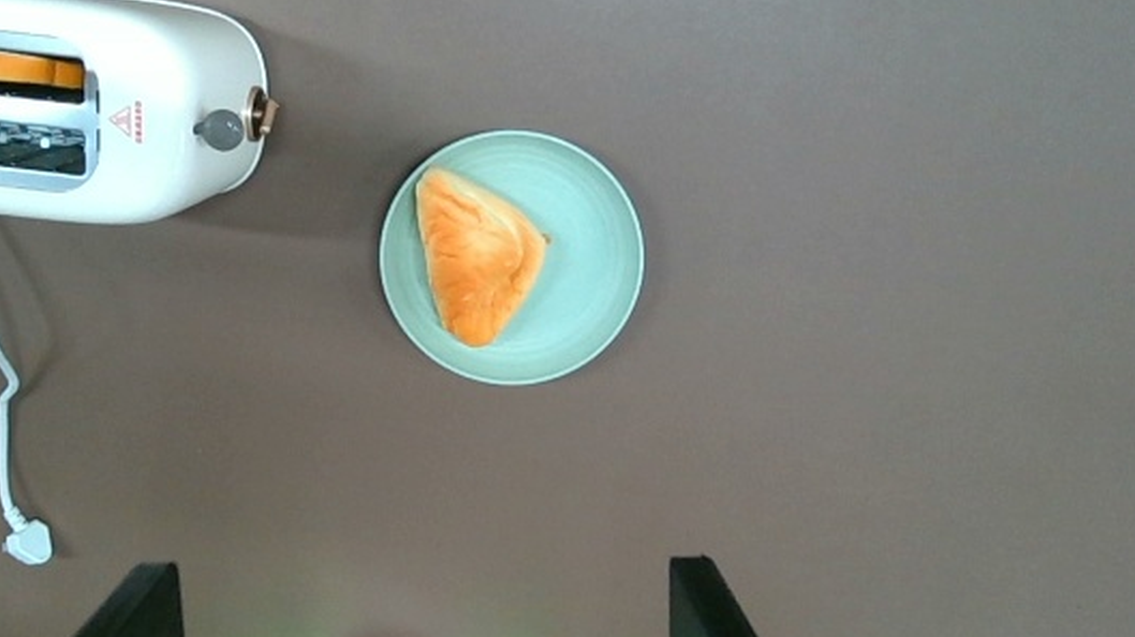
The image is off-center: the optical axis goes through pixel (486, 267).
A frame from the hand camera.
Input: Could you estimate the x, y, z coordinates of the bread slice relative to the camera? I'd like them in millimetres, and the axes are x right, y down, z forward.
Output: (-1, -13, 598)
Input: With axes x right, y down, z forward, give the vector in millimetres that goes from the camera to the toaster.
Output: (-184, -80, 471)
